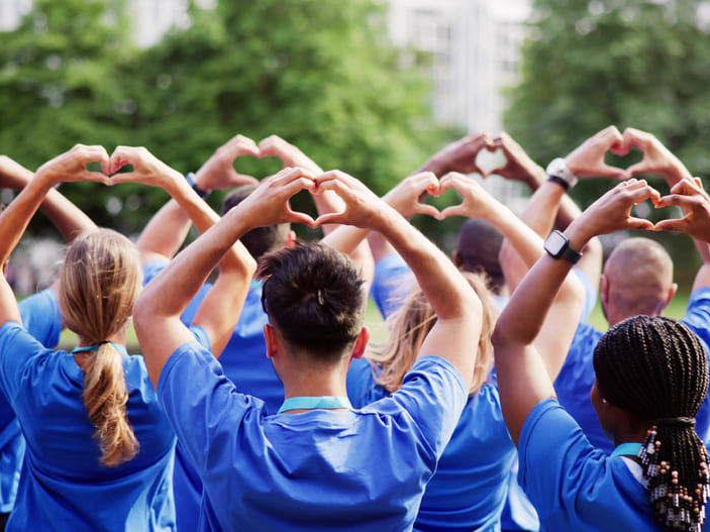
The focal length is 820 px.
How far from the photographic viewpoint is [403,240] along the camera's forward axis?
2353 millimetres

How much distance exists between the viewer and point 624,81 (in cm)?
3102

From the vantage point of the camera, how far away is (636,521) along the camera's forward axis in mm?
2097

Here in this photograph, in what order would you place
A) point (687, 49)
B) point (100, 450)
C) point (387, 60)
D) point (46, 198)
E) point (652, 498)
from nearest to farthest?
1. point (652, 498)
2. point (100, 450)
3. point (46, 198)
4. point (687, 49)
5. point (387, 60)

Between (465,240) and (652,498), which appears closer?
(652,498)

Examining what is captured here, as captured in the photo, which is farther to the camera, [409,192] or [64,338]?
[64,338]

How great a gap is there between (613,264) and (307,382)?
83.2 inches

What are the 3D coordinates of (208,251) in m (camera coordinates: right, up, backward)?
(-0.40, 0.04, -2.28)

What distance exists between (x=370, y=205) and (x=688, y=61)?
32.2 meters

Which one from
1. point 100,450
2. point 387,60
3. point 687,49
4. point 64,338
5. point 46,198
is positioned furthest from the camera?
point 387,60

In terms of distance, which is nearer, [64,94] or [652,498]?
[652,498]

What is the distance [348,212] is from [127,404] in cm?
114

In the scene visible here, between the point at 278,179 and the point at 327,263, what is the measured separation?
271mm

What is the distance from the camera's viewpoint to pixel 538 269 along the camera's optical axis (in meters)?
2.37

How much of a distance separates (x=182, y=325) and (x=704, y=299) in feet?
7.76

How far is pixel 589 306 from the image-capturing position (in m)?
4.10

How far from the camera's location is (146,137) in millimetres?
29187

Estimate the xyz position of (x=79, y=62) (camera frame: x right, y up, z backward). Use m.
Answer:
(-10.54, 7.82, -32.16)

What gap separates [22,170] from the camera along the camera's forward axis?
13.0 feet

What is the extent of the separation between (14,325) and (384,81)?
93.3 feet

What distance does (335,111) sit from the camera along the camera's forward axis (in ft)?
91.5

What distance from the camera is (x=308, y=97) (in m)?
28.6

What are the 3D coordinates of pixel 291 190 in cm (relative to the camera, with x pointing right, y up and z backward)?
(-17, 21, -227)
